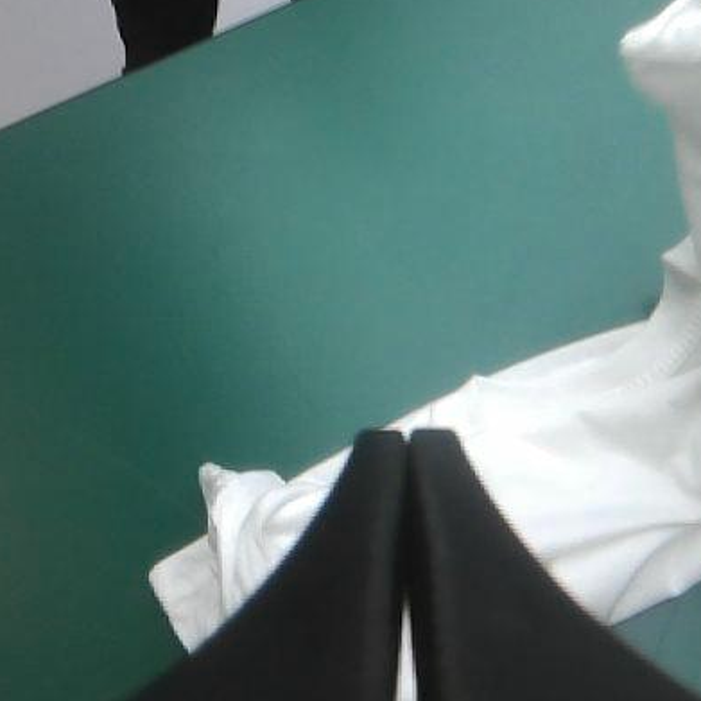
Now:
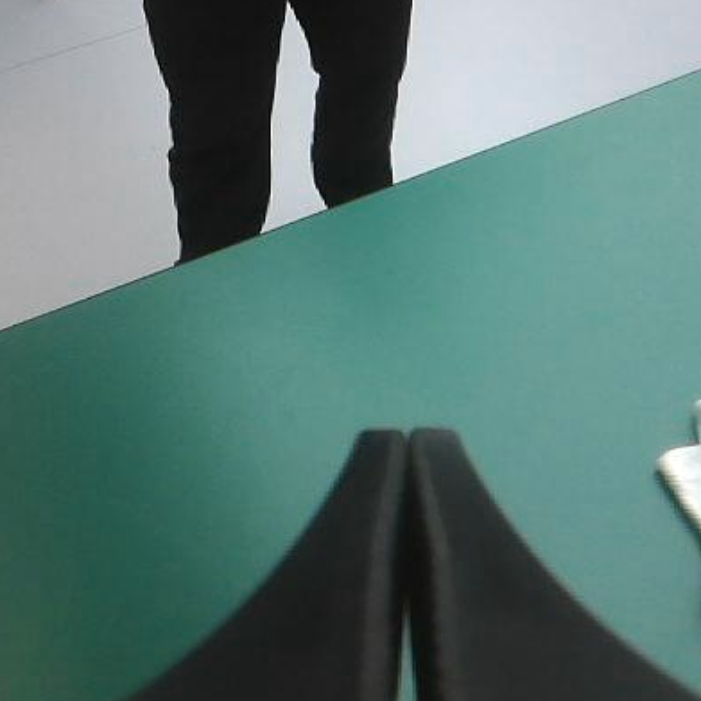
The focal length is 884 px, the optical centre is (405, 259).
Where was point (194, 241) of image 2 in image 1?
[139, 45]
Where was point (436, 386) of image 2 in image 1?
[404, 242]
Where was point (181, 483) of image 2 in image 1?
[98, 374]
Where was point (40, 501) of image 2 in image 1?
out of view
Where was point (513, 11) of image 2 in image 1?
out of view
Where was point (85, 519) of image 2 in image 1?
out of view
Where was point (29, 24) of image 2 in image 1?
out of view
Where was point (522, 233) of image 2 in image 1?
[509, 37]
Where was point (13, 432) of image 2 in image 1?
out of view
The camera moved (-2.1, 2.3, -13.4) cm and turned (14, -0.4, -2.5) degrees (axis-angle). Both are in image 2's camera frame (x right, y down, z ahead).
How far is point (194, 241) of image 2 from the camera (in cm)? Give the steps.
Same point in image 1: (139, 45)
Lens distortion: small
Without the rotation = (139, 45) rotated by (-14, 0.4, 2.5) degrees = (158, 254)
Disparity in x = 158 − 194 = -36 px
Pixels from centre = 158 − 405 = -247 px
Depth = (focal length × move right − pixels from centre × move ahead) ÷ disparity = (884 × (-2.1) − (-247) × (-13.4)) ÷ (-36) = (-1856.4 − 3309.8) ÷ (-36) = -5166.2 ÷ (-36) = 143.5 cm
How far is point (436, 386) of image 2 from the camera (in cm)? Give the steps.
Same point in image 1: (404, 242)
Lens distortion: small
Without the rotation = (404, 242) rotated by (-14, 0.4, 2.5) degrees = (406, 461)
Disparity in y = 461 − 386 = 75 px
Pixels from centre = 461 − 259 = 202 px
Depth = (focal length × move down − pixels from centre × move ahead) ÷ disparity = (884 × 2.3 − 202 × (-13.4)) ÷ 75 = (2033.2 − (-2706.8)) ÷ 75 = 4740 ÷ 75 = 63.2 cm
